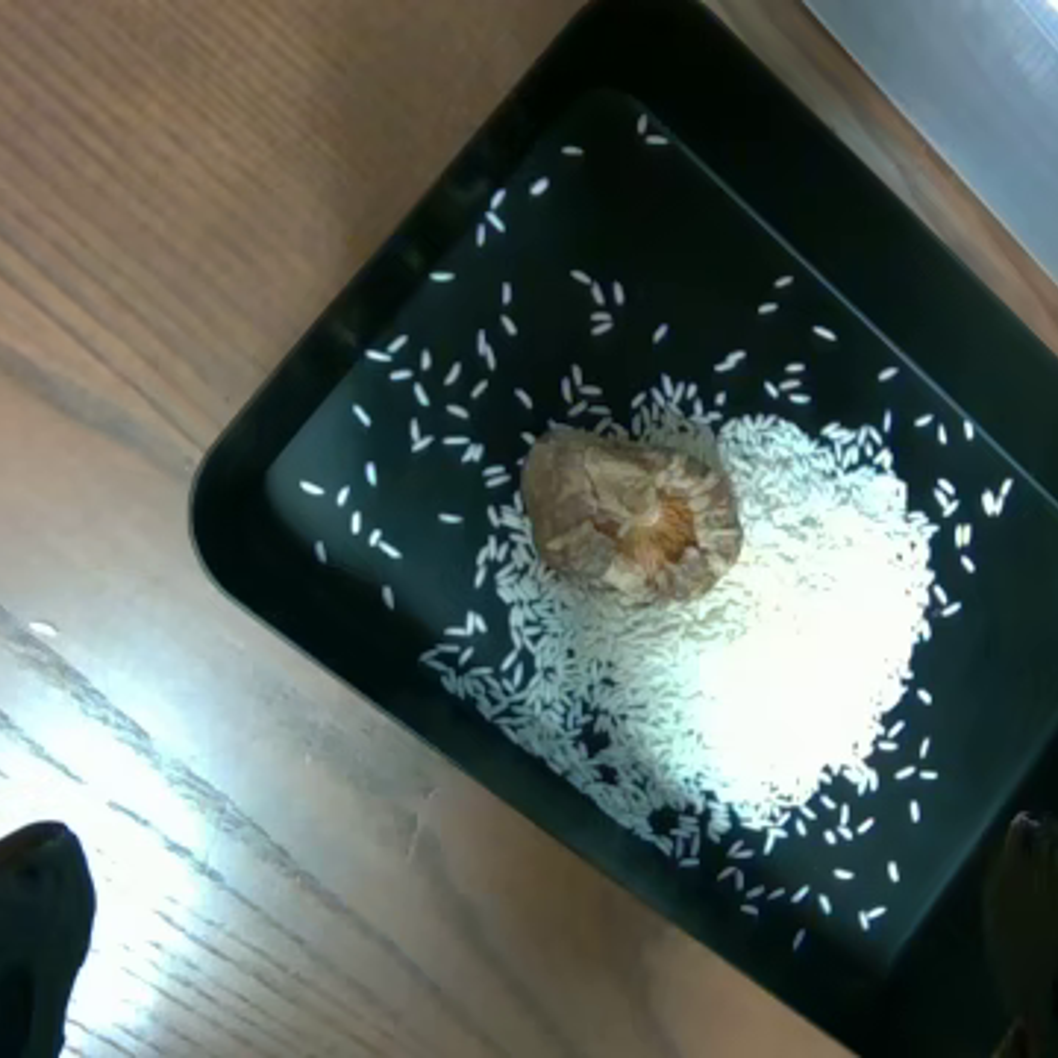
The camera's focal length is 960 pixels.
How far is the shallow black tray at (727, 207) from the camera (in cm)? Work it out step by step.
Real span ≈ 19.4 cm
Opposite edges: (541, 824), (962, 273)
Span in pixels = √((962 − 541)² + (824 − 273)²) = 693 px
Distance = focal length × real span ÷ span in pixels = 960 × 19.4 ÷ 693 = 26.9 cm
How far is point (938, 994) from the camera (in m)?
0.29
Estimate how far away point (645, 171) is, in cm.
27.5
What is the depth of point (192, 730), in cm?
25.7
